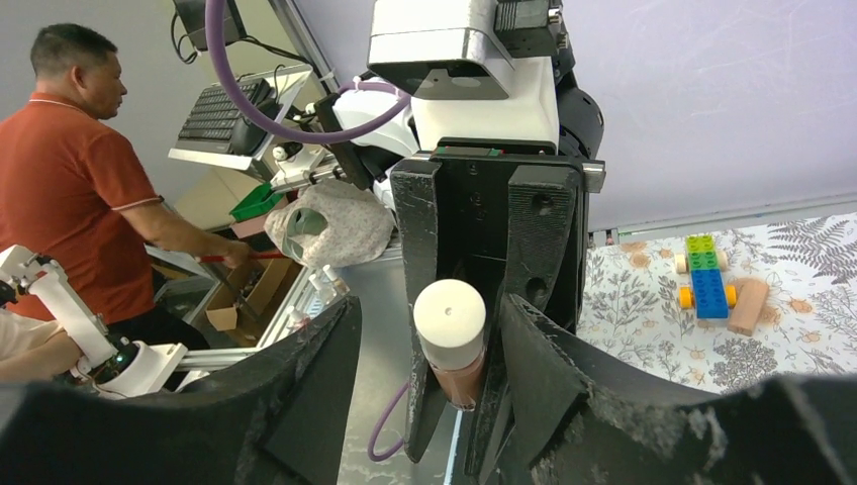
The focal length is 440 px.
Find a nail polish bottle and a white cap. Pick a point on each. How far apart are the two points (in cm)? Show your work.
Nail polish bottle: at (338, 282), depth ≈ 86.5 cm
White cap: at (448, 305), depth ≈ 14.3 cm
Difference in the image plane ≈ 19.8 cm
Depth difference = 86.5 − 14.3 = 72.2 cm
Total distance = √(difference in the image plane² + depth difference²) = √(19.8² + 72.2²) = 74.9 cm
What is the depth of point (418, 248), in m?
0.182
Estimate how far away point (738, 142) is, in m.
0.643
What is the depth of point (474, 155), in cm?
17.1
